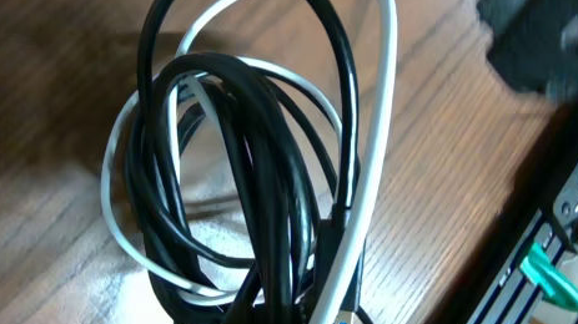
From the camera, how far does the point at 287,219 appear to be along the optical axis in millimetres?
85

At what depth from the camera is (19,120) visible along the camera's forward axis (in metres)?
0.154

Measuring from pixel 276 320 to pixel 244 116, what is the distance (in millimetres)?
48

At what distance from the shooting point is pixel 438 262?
27.6cm

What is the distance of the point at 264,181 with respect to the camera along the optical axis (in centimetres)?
8.9

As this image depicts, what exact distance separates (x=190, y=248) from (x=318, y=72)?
11.9 centimetres

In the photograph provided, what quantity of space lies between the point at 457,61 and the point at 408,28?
4.6 cm

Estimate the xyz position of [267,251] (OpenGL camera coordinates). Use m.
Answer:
(-0.004, -0.018, -0.083)

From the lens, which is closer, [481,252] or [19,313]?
[19,313]

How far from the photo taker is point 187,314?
14.3 centimetres

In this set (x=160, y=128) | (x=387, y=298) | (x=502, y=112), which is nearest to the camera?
(x=160, y=128)

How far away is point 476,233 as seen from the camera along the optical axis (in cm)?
29.0

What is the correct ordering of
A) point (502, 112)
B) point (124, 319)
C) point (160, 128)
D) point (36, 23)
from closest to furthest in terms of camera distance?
point (160, 128), point (36, 23), point (124, 319), point (502, 112)

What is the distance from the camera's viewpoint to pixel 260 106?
3.77 inches

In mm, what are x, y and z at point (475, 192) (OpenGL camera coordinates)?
(129, -22, -285)

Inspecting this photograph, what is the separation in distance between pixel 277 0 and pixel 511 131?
0.653 feet

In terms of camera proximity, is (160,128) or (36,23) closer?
(160,128)

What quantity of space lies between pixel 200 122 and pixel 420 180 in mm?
146

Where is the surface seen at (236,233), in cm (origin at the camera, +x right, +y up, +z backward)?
(-2.7, -3.6, -20.3)

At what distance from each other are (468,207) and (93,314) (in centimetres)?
24.1

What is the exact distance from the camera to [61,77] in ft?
0.524

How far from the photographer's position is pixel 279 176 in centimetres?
8.9

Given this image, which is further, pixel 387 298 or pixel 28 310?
pixel 387 298
